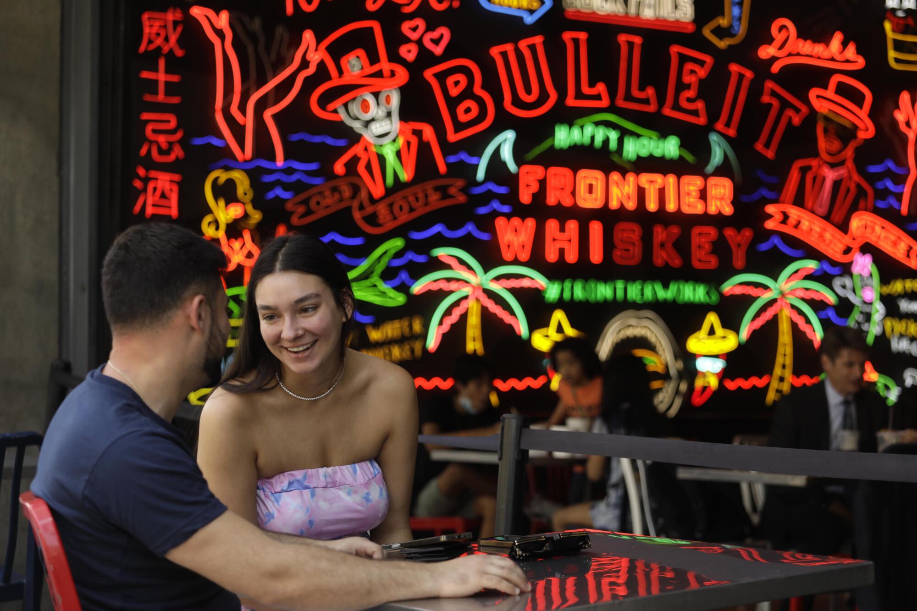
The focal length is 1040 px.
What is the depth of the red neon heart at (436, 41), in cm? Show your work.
Edges: (446, 26), (432, 51)
True size ≈ 16.5 cm
Size in the image = sqrt((446 - 432)^2 + (51 - 26)^2) = 29 px
Depth = focal length * true size / size in the image = 1040 * 16.5 / 29 = 591.7 cm
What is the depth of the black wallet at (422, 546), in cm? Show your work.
Edges: (385, 553), (473, 538)
True size ≈ 16.8 cm
Size in the image = sqrt((473 - 385)^2 + (553 - 538)^2) = 89 px
Depth = focal length * true size / size in the image = 1040 * 16.8 / 89 = 196.3 cm
